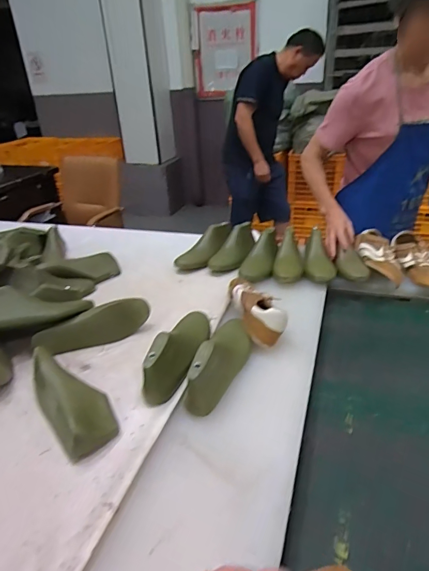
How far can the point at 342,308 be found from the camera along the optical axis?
112.3 cm

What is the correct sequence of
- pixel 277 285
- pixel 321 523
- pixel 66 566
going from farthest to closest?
pixel 277 285 → pixel 321 523 → pixel 66 566

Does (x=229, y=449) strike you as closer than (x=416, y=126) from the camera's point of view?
Yes

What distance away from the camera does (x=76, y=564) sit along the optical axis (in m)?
0.508

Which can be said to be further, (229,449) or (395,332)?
(395,332)

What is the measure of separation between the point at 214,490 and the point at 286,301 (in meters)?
0.553

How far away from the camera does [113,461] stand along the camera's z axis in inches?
25.70

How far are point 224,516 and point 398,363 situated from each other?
0.533 m

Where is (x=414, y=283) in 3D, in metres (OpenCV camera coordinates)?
(0.551, -0.005, 1.094)

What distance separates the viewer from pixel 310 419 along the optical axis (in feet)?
2.507

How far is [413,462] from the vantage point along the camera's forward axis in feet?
2.252

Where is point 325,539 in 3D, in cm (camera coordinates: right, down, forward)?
(16.1, 36.7, 57.3)

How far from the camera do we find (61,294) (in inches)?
39.25

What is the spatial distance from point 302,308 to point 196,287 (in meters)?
0.316

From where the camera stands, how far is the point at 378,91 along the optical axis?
1.153 m

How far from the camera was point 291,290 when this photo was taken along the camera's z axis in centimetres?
111.1

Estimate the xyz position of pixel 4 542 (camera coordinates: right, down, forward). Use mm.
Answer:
(-289, 354, 545)

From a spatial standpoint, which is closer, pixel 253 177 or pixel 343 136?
pixel 343 136

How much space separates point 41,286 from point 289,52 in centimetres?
198.0

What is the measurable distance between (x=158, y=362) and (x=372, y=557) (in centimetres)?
44.8

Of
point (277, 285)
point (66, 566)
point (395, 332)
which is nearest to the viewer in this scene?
point (66, 566)

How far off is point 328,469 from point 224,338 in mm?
324

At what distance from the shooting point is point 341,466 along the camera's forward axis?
0.676 metres
